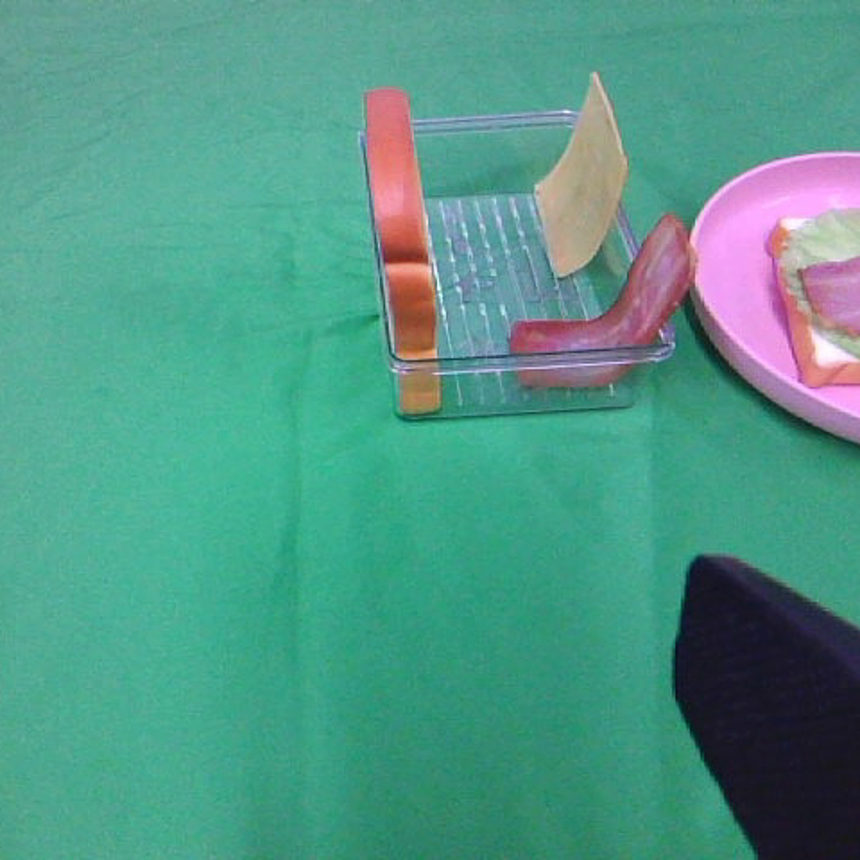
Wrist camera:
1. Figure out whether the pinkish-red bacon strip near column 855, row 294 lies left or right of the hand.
Right, that's it.
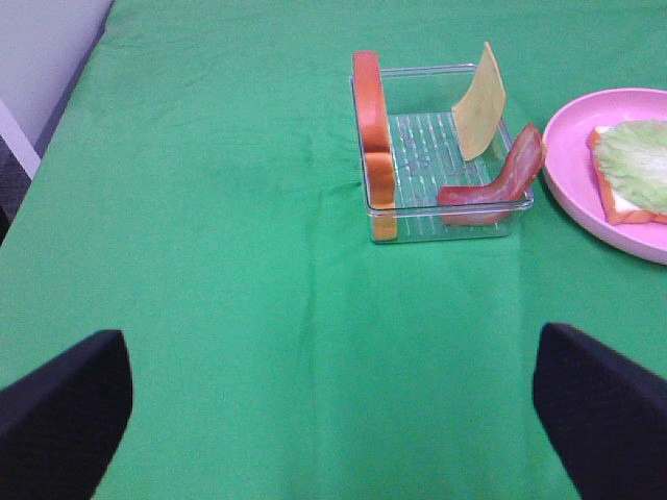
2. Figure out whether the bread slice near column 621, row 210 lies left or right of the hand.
Right, that's it.
